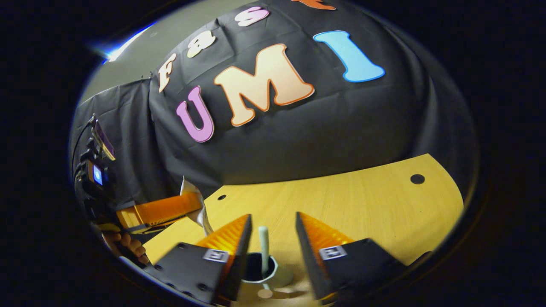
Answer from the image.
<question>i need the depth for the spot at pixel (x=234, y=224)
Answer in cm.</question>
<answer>11.6 cm.</answer>
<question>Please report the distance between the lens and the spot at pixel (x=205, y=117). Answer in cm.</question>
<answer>60.3 cm.</answer>
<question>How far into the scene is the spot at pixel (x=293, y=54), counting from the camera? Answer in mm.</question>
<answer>372 mm.</answer>
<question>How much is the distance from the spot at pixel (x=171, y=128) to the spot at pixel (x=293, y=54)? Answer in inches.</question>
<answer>34.6 in.</answer>
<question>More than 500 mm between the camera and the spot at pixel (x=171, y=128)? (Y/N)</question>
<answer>Y.</answer>
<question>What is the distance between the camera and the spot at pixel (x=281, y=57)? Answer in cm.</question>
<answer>39.0 cm.</answer>
